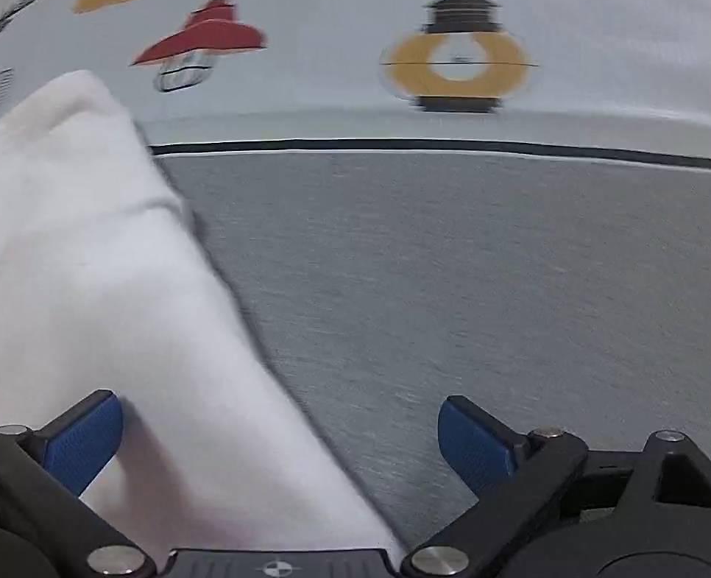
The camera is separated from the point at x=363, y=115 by 220 mm.
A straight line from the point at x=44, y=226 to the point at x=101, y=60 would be 148 mm long.
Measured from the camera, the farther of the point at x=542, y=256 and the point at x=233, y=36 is the point at x=233, y=36.
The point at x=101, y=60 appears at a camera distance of 285 mm.
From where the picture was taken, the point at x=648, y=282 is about 164 mm away.
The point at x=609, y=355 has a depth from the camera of 159 mm.
